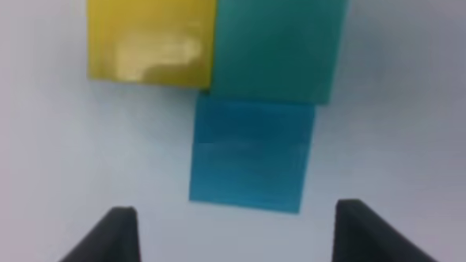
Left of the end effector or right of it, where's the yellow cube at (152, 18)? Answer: Left, that's it.
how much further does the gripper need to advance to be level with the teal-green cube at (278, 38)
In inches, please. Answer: Approx. 1.7 in.
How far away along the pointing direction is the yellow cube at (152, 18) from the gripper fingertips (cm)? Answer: Close to 4.7 cm.
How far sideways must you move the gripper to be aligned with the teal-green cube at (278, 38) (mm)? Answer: Estimate: 19 mm right.
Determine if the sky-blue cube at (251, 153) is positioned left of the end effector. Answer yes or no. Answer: no
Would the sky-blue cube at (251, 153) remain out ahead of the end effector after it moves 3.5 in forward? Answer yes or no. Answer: no
